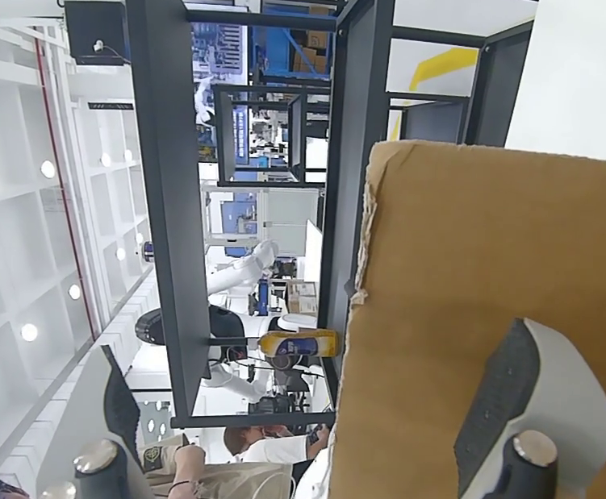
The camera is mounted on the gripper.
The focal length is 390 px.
Between pixel 512,11 and pixel 553,105, which is at greater depth? pixel 512,11
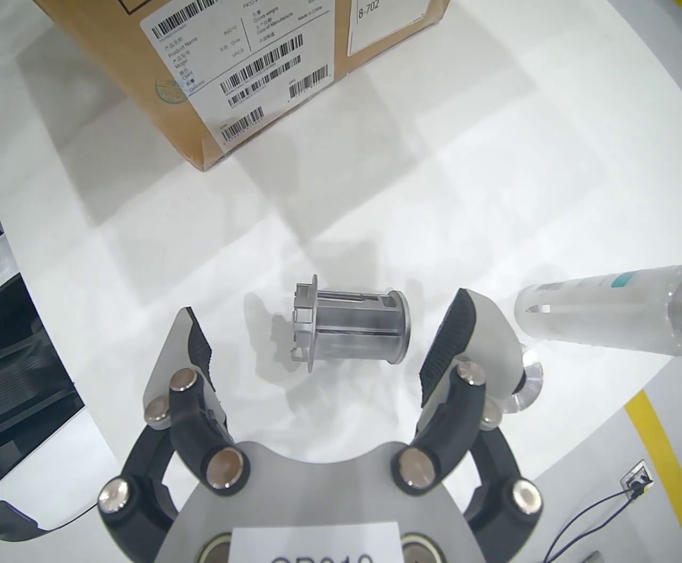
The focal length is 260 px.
Between pixel 560,509 and pixel 176,287, which is at greater depth? pixel 560,509
